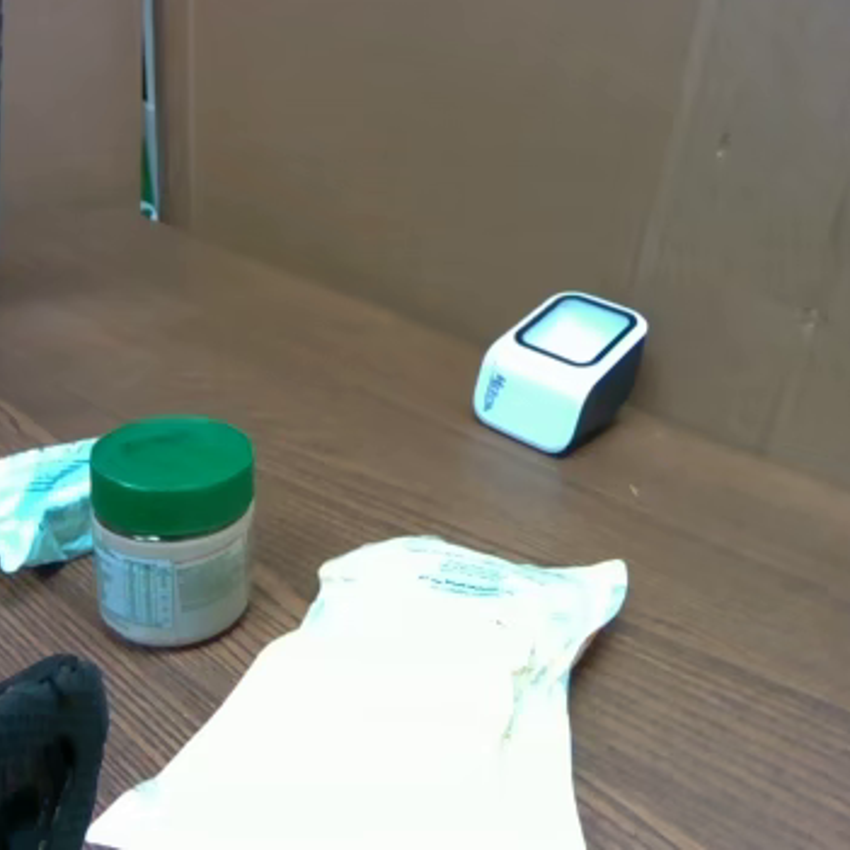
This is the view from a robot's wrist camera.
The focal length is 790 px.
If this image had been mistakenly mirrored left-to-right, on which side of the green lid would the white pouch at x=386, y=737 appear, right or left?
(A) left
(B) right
A
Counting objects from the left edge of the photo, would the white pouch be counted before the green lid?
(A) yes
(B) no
B
